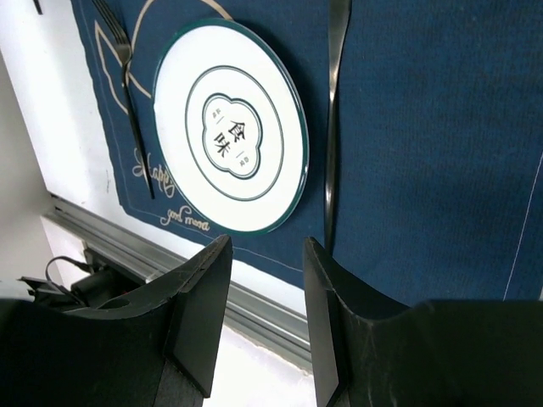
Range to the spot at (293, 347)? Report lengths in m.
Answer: Roughly 0.349 m
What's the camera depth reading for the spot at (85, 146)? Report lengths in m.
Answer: Roughly 0.485 m
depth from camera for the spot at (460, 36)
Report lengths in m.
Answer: Roughly 0.170 m
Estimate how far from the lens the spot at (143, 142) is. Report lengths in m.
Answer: Roughly 0.382 m
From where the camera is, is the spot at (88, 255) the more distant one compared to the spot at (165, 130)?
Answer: Yes
